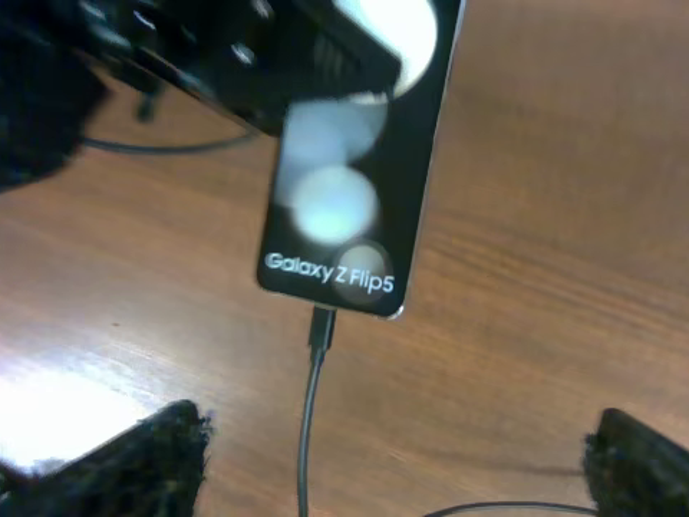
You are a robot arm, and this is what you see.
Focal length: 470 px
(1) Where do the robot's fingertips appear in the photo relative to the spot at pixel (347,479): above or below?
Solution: The robot's fingertips appear above the spot at pixel (347,479) in the photo.
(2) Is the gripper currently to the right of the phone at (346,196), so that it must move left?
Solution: Yes
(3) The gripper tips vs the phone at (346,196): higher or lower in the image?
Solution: In the image, the gripper tips appear lower than the phone at (346,196).
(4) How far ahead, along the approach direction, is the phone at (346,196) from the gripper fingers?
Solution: I'd say 12.1 cm.
